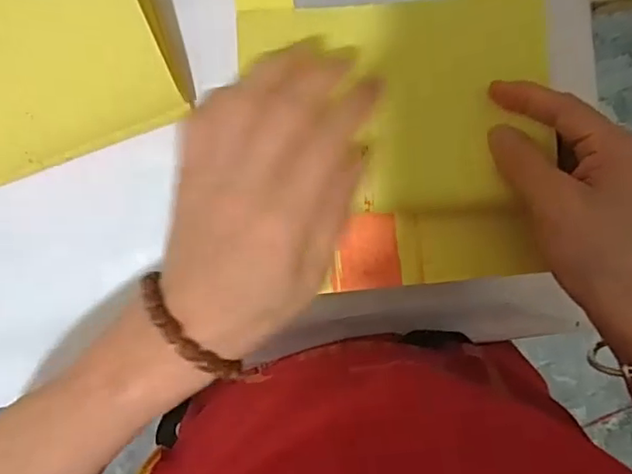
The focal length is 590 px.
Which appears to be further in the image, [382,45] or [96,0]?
[96,0]

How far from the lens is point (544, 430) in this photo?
27.5 cm

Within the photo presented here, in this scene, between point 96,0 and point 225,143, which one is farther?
point 96,0

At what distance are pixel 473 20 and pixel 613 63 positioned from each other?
3.970 ft

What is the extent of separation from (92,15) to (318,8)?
0.145 m

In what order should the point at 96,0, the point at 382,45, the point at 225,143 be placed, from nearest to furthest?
1. the point at 225,143
2. the point at 382,45
3. the point at 96,0

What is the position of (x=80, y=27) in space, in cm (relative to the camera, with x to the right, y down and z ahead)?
(-14.5, -12.8, 36.7)

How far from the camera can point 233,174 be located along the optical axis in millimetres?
232

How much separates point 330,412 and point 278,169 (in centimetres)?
11.3

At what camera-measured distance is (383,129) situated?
307 millimetres

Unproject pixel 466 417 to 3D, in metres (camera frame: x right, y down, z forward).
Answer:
(0.069, 0.083, 0.268)

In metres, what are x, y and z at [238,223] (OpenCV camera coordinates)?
(-0.030, -0.005, 0.228)

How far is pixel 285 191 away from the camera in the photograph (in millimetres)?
230

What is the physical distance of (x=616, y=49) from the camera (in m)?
1.325

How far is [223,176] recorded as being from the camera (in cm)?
23.3

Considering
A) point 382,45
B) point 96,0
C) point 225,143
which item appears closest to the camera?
point 225,143

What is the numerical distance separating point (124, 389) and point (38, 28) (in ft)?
0.791

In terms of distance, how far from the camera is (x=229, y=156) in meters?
0.233

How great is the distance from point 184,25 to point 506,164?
26.7 centimetres

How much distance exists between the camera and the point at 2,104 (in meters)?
0.392

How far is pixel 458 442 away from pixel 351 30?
208mm
